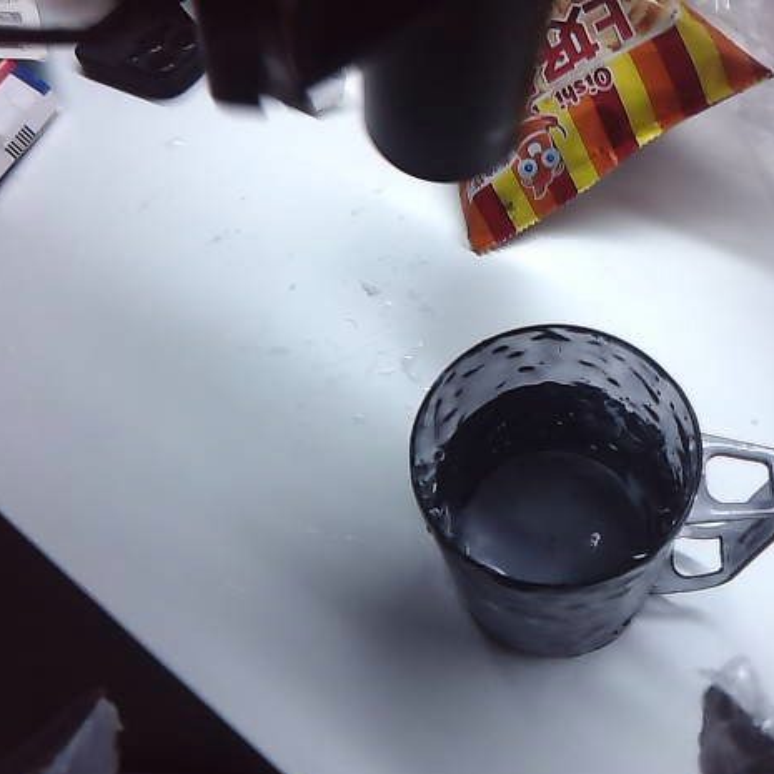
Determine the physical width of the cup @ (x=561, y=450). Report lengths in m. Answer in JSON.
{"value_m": 0.074}

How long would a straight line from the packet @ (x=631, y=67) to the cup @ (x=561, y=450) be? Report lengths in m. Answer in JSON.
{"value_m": 0.173}

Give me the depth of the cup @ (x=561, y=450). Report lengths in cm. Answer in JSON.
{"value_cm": 27.8}

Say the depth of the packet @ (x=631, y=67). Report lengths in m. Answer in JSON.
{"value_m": 0.328}

